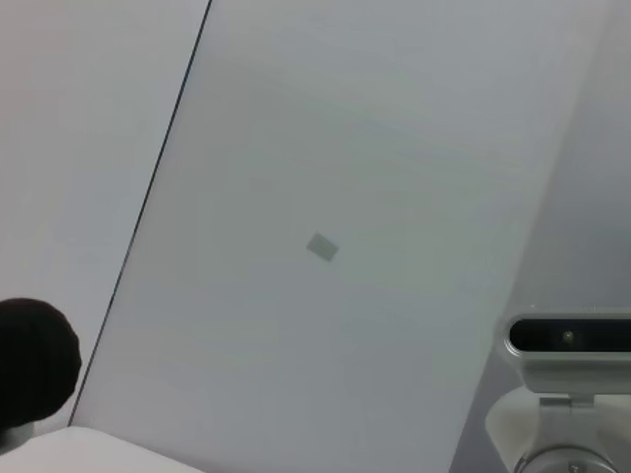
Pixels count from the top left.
- Estimate the distance from the camera to pixel (89, 20). Answer in centimetres.
= 65.3
- I'm trying to figure out how much farther back pixel (594, 22) is than pixel (32, 285). Any idea in centimetres?
= 18.4
- In the actual world, pixel (369, 463) is how far from pixel (594, 22) in centimetres?
= 51.6
- Depth reading at pixel (94, 168) in centimetres?
= 73.7
